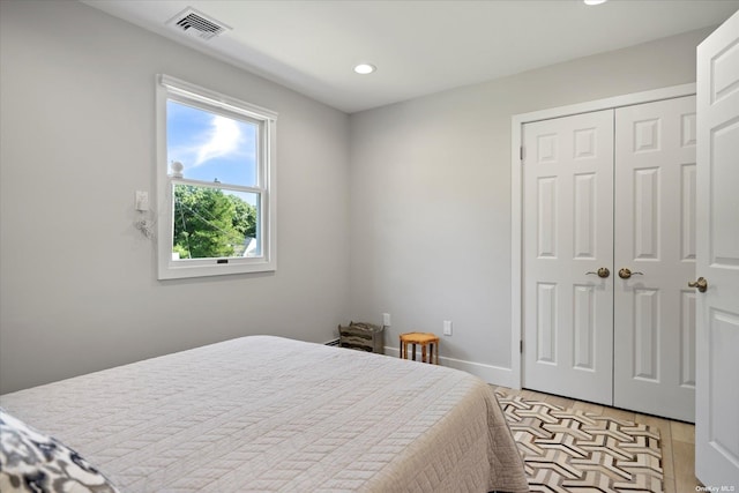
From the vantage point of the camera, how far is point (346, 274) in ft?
13.0

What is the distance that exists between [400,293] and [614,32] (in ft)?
8.38

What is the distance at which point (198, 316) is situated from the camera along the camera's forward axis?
2.62 m

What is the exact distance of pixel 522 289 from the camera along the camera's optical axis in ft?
9.87

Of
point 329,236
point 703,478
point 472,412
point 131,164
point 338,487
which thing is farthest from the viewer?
point 329,236

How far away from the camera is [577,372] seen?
279 centimetres

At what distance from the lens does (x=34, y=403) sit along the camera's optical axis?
130cm

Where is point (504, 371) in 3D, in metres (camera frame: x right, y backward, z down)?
(1.10, -3.09, 1.02)

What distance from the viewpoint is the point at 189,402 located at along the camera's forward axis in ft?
4.31

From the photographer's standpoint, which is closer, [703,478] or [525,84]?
[703,478]

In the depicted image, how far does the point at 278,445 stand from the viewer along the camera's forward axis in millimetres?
1031

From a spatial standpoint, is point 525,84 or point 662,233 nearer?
point 662,233

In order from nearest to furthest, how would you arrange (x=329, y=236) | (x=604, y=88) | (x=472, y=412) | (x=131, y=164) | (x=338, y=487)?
(x=338, y=487), (x=472, y=412), (x=131, y=164), (x=604, y=88), (x=329, y=236)

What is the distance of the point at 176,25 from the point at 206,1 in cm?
36

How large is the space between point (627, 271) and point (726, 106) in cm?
124

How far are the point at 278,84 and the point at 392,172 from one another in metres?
1.28

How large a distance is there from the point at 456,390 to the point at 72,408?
1331 millimetres

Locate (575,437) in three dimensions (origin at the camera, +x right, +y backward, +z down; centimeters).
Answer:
(123, -225, 113)

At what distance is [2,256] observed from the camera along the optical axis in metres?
1.82

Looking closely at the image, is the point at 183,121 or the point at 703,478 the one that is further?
the point at 183,121

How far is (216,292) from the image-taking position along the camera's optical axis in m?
2.75

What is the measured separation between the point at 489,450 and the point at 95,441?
128cm

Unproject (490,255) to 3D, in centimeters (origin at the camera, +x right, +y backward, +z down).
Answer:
(101, -315, 8)
